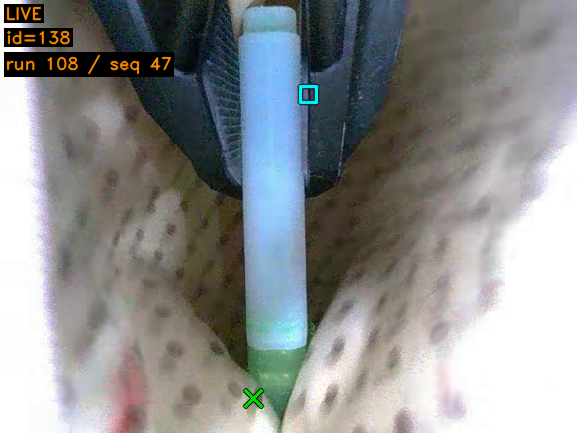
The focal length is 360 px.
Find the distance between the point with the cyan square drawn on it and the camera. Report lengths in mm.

Approx. 62 millimeters.

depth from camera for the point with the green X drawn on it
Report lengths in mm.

Approx. 78 millimeters.

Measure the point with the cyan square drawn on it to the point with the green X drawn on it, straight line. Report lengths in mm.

Approx. 64 millimeters.

